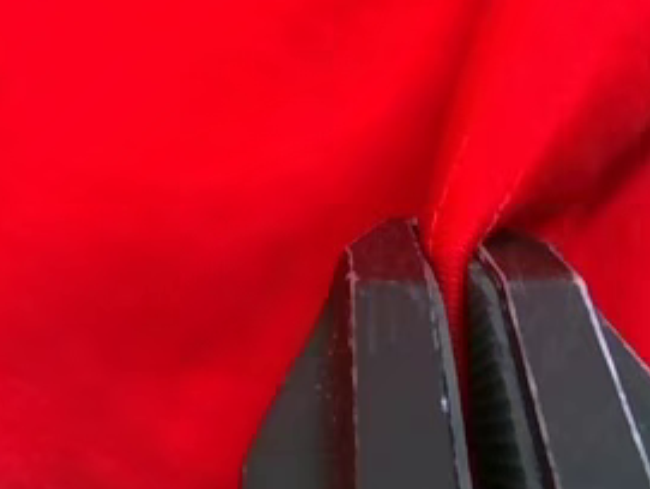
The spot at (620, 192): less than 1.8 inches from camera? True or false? false
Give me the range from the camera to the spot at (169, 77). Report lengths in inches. 4.4
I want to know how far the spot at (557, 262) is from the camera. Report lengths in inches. 3.1
